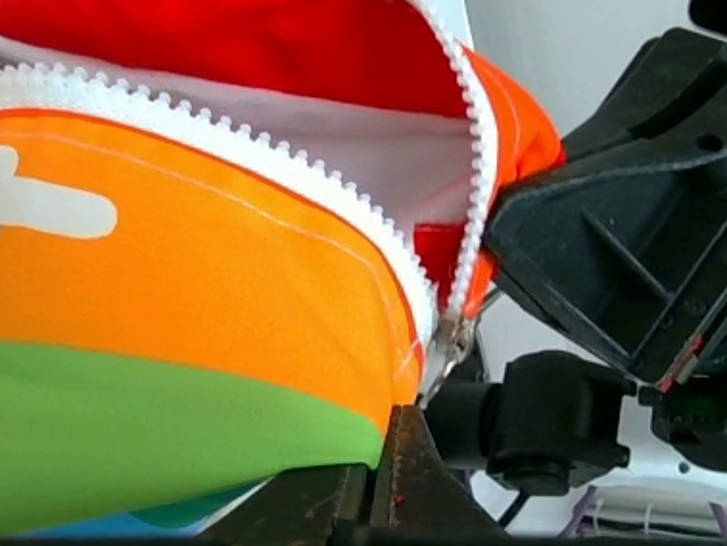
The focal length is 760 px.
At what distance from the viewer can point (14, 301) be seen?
115mm

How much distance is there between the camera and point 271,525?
8.3 centimetres

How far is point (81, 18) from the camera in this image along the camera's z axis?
0.666 feet

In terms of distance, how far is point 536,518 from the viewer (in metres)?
0.708

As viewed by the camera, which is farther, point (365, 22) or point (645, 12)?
point (645, 12)

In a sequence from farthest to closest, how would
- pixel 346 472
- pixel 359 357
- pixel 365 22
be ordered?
pixel 365 22, pixel 359 357, pixel 346 472

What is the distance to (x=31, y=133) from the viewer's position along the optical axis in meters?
0.126

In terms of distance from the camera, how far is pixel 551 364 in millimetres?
476

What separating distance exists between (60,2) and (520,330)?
22.63 inches

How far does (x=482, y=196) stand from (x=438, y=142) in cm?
1.9

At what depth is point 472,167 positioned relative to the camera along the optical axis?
0.551 ft

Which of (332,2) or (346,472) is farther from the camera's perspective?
(332,2)

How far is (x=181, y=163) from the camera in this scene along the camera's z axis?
4.93 inches

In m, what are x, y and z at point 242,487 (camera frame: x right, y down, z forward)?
(-0.018, 0.031, 0.109)

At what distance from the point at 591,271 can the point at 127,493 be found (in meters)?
0.131

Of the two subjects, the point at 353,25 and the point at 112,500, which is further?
the point at 353,25

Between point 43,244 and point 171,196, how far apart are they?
0.80 inches

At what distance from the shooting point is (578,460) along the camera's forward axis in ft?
1.439

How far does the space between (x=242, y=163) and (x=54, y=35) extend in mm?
111

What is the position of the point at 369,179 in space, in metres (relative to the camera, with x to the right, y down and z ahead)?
(0.002, -0.022, 0.184)

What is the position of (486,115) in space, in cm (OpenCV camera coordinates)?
(2.7, -3.4, 16.6)

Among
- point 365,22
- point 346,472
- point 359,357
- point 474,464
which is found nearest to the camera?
point 346,472

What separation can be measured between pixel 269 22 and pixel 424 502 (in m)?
0.132
